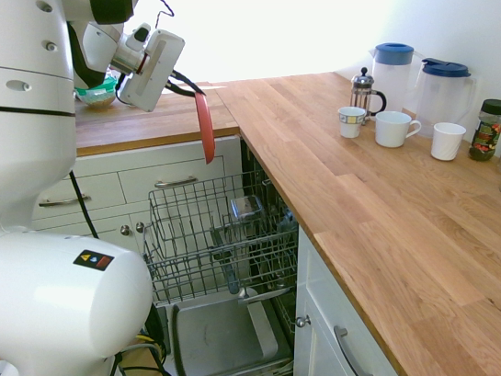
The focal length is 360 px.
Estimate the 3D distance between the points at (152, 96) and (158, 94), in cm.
1.6
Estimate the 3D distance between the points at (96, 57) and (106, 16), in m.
0.36
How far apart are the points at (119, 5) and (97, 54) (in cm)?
37.9
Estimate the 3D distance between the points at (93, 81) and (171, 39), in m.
0.23
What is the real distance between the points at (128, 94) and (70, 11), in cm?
51.5
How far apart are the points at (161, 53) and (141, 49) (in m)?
0.05
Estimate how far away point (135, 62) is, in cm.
80.7
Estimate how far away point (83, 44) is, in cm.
67.3
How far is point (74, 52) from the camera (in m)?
0.59
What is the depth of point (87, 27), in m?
0.67
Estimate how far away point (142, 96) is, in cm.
86.8
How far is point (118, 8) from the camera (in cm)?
37.3
